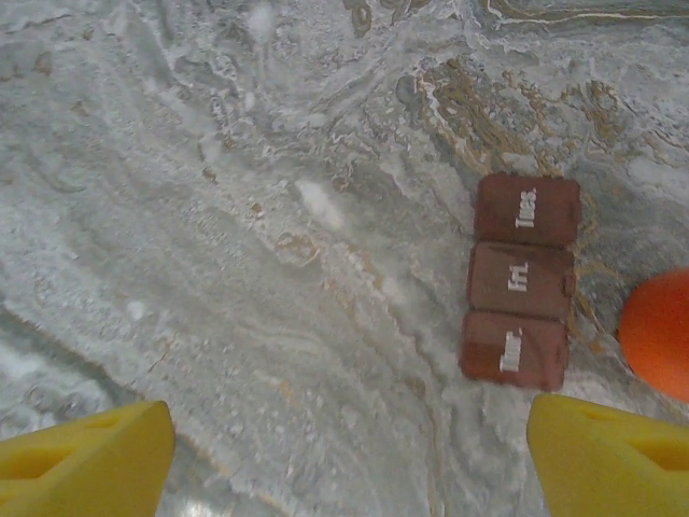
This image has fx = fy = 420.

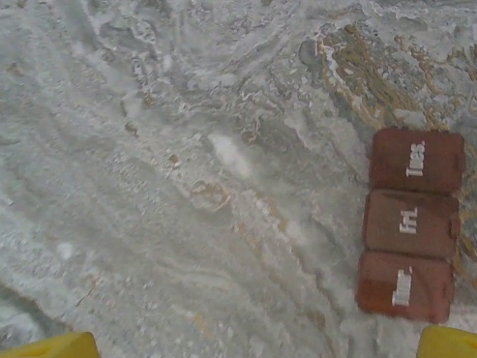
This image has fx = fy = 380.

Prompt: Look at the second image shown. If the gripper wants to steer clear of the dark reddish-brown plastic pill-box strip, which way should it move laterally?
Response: left

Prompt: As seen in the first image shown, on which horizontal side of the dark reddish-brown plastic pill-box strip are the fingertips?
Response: left

